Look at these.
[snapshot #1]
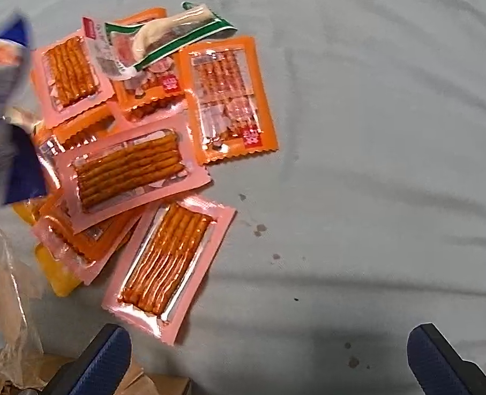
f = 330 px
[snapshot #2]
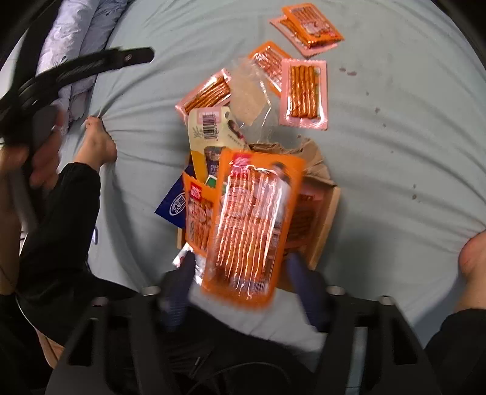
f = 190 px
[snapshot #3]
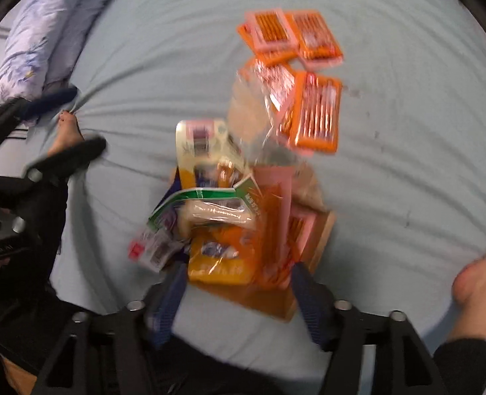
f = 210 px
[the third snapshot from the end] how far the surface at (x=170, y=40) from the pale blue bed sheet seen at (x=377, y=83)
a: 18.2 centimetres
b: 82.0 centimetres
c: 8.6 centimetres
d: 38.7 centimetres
a
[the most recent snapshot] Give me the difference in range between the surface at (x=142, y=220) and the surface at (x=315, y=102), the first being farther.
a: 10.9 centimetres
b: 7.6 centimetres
b
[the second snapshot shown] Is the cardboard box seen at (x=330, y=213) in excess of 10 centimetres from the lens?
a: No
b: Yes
b
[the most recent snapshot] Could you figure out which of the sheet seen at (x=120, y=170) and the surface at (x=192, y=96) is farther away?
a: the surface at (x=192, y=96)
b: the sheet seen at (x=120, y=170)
b
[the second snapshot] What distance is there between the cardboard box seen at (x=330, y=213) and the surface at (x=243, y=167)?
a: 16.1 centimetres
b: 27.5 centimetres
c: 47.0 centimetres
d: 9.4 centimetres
d
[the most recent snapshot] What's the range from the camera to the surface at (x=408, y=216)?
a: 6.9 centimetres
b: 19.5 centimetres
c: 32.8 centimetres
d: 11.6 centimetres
b
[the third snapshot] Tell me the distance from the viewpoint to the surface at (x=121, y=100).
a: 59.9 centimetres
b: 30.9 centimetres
b
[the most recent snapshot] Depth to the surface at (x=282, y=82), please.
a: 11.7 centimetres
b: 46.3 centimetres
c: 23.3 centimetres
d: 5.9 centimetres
c
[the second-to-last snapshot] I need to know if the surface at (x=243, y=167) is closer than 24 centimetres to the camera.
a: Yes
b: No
a
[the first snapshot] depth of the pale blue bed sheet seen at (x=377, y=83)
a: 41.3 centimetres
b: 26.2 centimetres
b
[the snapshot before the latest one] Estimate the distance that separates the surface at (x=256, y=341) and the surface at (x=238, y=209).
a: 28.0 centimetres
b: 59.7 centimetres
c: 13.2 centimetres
a
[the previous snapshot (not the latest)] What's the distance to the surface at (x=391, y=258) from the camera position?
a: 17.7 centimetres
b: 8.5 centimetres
a
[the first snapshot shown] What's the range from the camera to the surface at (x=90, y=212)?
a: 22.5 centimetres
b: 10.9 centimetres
a
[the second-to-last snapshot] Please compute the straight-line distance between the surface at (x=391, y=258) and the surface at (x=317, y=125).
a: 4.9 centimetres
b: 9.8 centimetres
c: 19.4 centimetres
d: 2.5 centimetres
c
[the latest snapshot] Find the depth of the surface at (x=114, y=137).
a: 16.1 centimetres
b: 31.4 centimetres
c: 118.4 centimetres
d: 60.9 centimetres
b
